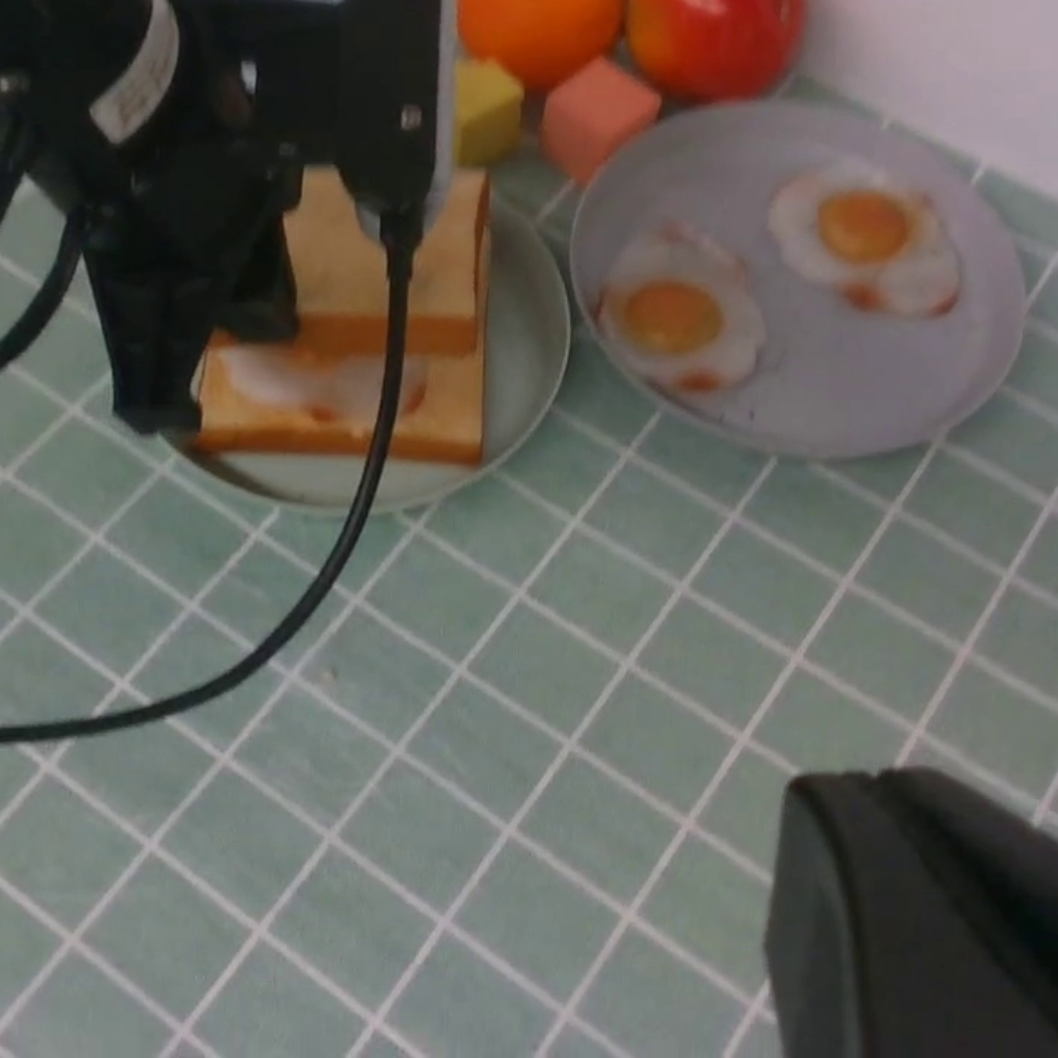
[request] Hey, how wide's the grey plate at column 869, row 384?
[reply] 18.7 centimetres.
[request] how far the bread slice at column 340, row 262 from the grey plate at column 869, row 384
[reply] 22.5 centimetres.
[request] What's the camera's distance to the bread slice at column 340, row 262?
[reply] 50.7 centimetres.
